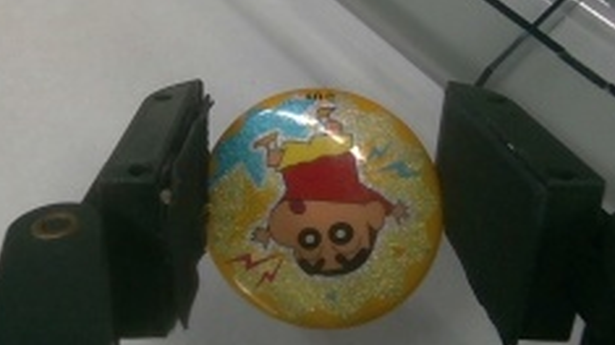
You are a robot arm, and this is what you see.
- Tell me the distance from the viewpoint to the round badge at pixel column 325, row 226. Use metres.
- 0.084 metres.
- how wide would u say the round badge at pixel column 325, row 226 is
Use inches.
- 1.4 inches.
